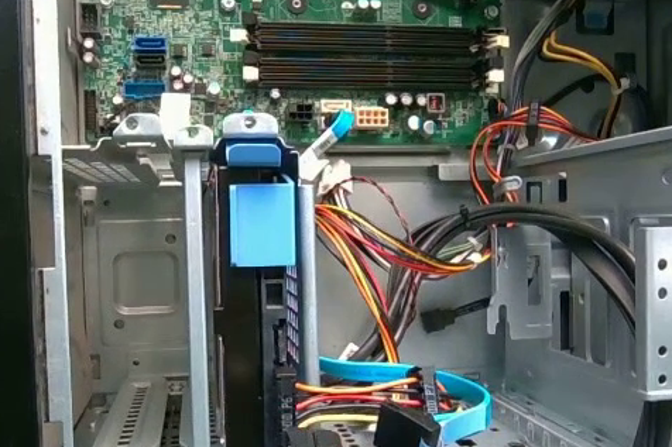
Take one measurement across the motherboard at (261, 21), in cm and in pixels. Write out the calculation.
Real size ≈ 24.1 cm
Edge pixels: (79, 21), (499, 21)
Size in pixels = 499 - 79 = 420 px
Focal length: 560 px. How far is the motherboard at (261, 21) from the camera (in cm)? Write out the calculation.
Distance from the camera = focal length * real size / size in pixels = 560 * 24.1 / 420 = 32.1 cm
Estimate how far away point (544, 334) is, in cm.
29.6
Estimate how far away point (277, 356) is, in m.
0.183
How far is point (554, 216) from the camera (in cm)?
26.2
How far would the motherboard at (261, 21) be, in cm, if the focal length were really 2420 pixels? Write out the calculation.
Distance from the camera = focal length * real size / size in pixels = 2420 * 24.1 / 420 = 138.9 cm
